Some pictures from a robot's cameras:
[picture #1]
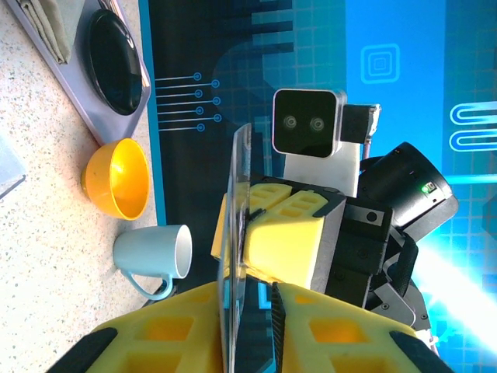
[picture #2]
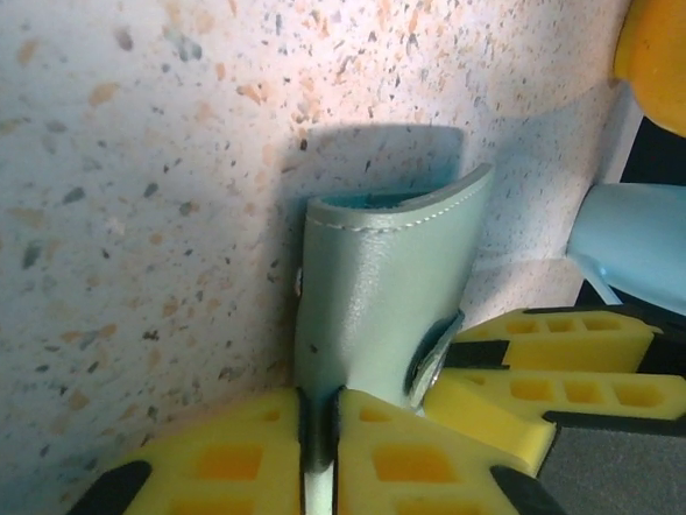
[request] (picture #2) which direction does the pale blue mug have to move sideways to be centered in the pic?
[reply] left
